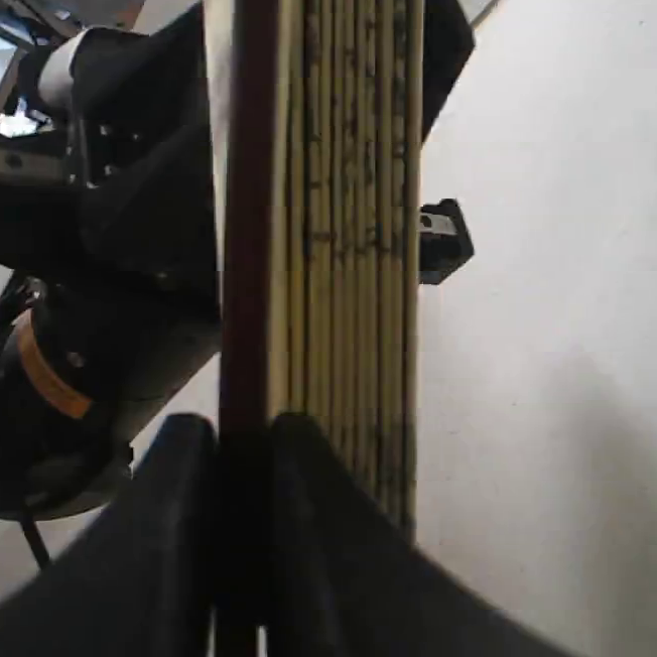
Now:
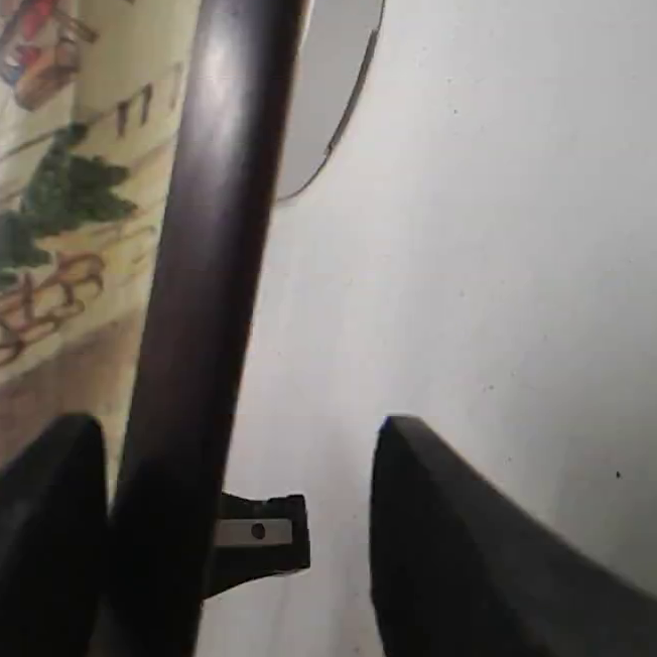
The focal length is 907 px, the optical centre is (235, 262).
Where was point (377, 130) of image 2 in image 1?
[528, 28]
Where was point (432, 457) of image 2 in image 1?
on the gripper
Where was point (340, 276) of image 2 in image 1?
[458, 156]
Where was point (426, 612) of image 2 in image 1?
on the gripper
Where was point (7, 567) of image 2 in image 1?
on the gripper
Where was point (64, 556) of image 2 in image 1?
on the gripper
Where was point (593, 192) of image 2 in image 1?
out of view
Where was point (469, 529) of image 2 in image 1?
on the gripper
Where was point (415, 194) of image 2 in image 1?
[576, 91]
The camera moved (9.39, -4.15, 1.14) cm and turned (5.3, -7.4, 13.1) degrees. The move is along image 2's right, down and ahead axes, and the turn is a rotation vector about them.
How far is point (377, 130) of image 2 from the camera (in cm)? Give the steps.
Match in image 1: (528, 28)
Lens distortion: small
Without the rotation = (528, 28) rotated by (-5.3, 7.4, -13.1) degrees = (600, 31)
Parallax in x = 600 - 377 = 223 px
Pixels from centre = 600 - 235 = 365 px
Depth = (focal length * move right - pixels from centre * move ahead) / parallax = (907 * 9.39 - 365 * 1.14) / 223 = (8516.73 - 416.1) / 223 = 8100.63 / 223 = 36.3 cm
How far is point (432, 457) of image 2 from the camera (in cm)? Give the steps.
Match in image 1: it moves with the camera, so can't triangulate
Estimated depth ≈ 10.1 cm
